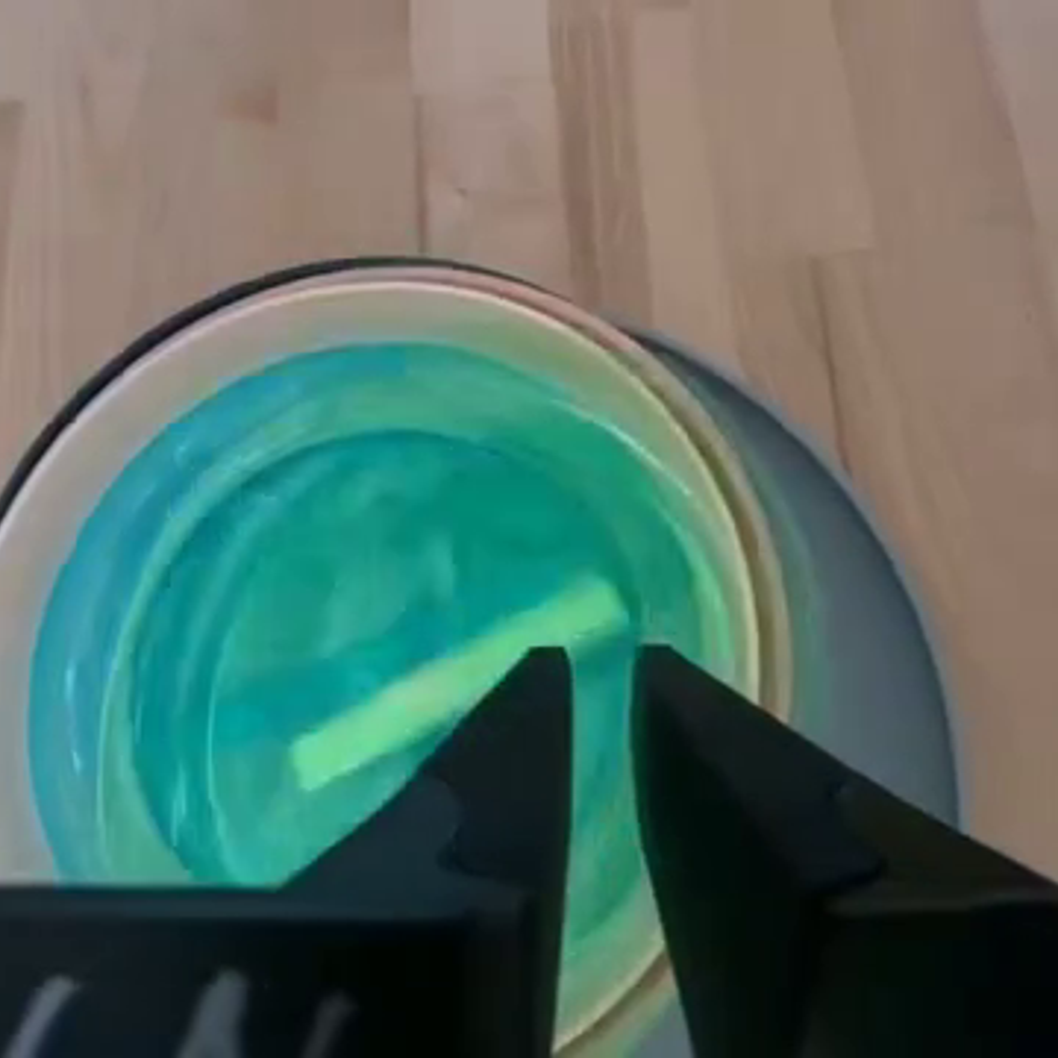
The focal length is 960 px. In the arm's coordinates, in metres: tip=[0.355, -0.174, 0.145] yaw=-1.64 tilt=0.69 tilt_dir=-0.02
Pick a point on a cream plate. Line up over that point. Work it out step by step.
Cream plate: at (1, 586)
Spot straight below the gripper: (575, 801)
Offset right in the picture ≈ -0.137 m
Offset up in the picture ≈ 0.048 m
Picture right, in the arm's axes = (cos(yaw), sin(yaw)) = (cos(-1.64), sin(-1.64)) = (-0.069, -0.998)
Picture up, in the arm's axes = (-sin(yaw), cos(yaw)) = (0.998, -0.069)
Move = offset right · picture right + offset up · picture up = -0.137 · (-0.069, -0.998) + 0.048 · (0.998, -0.069) = (0.057, 0.133) m
New position = tip + move = (0.355, -0.174) + (0.057, 0.133) = (0.412, -0.041) m
Distance to move = √(0.057² + 0.133²) = 0.145 m
Already lined up (within 0.02 m)? 0.145 ≥ 0.02, so no
